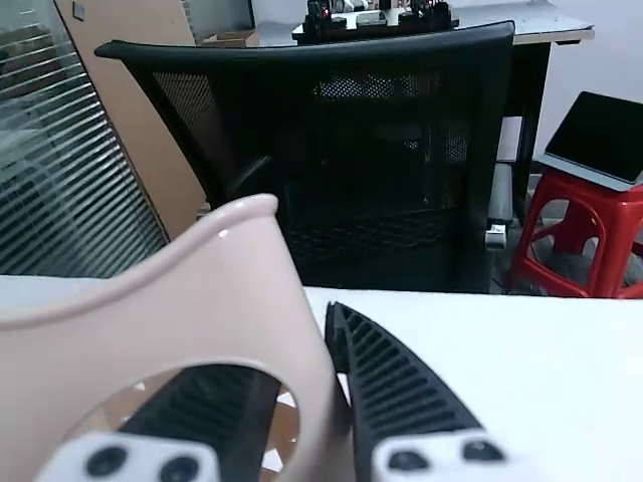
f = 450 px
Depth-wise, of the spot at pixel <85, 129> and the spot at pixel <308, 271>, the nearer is the spot at pixel <308, 271>.
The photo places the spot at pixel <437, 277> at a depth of 0.680 meters.
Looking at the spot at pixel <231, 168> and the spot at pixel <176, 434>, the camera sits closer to the spot at pixel <176, 434>.
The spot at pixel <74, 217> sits 0.974 meters from the camera.
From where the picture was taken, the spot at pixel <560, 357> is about 0.332 meters away.
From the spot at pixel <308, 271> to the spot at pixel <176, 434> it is 0.622 meters.
